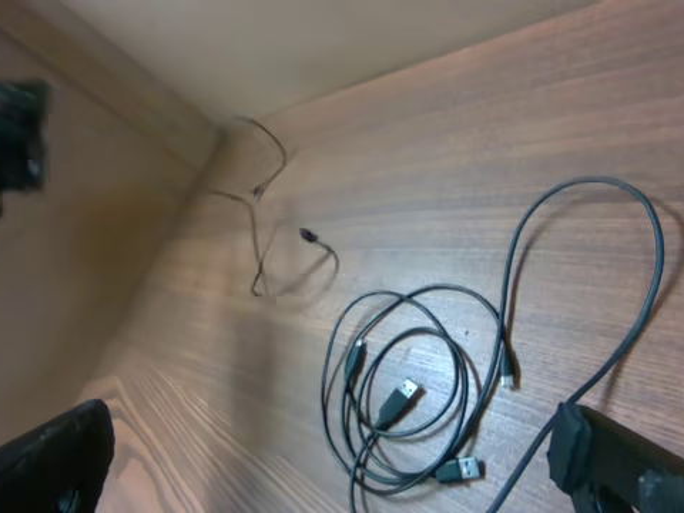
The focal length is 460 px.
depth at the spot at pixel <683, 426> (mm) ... 245
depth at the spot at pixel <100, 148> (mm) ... 883
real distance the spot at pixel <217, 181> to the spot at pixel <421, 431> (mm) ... 701
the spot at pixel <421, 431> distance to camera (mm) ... 348
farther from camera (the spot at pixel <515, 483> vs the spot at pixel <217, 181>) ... spot at pixel <217, 181>
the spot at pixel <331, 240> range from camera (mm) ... 552
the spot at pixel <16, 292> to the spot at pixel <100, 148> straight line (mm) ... 302
